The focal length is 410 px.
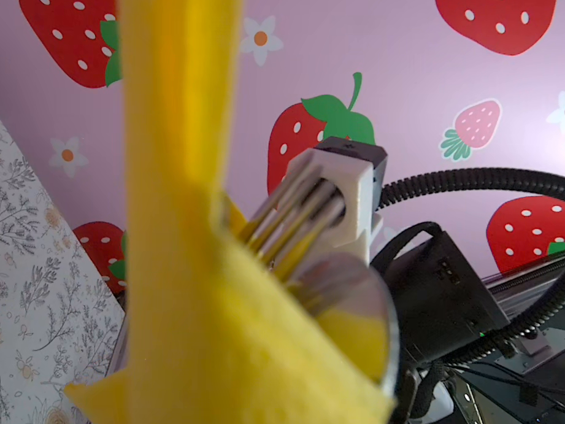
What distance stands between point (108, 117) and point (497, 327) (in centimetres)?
54.0

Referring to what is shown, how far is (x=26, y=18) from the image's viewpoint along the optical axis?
1.690 feet

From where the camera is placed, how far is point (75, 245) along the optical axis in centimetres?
57.3

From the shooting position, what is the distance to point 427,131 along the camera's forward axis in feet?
2.152

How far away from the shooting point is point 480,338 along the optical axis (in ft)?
0.822

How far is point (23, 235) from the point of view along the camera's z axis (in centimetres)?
46.4

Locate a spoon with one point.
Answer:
(345, 292)

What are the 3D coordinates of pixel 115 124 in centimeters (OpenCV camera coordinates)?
(-25.8, -12.5, 58.7)

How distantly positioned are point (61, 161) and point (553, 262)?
81.3 centimetres

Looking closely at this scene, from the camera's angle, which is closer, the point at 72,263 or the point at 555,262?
the point at 72,263

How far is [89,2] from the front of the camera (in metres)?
0.521

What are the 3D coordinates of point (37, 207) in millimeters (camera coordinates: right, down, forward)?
(-334, -6, 513)

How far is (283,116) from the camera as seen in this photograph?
61.9cm

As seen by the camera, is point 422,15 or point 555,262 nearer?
point 422,15

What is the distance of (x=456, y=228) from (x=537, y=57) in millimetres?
259

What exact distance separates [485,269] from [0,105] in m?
0.825

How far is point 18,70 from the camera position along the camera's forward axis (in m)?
0.538

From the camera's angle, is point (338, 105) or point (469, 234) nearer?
point (338, 105)
